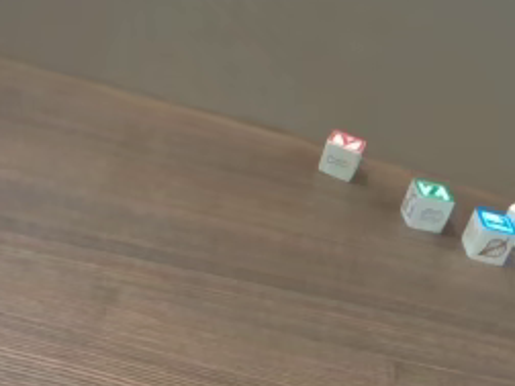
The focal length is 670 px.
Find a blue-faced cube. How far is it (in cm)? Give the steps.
Pixel: (491, 229)
Opposite edges: (478, 260), (500, 212)
Span in the image = sqrt((500 - 478)^2 + (260 - 212)^2) = 53 px
Real span ≈ 4.2 cm
Depth = focal length * real span / span in the image = 670 * 4.2 / 53 = 53.1 cm
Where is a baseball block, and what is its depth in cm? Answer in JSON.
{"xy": [346, 148], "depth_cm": 56.5}
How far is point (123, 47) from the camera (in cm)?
59.8
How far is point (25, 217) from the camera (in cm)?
41.0
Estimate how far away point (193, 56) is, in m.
0.60
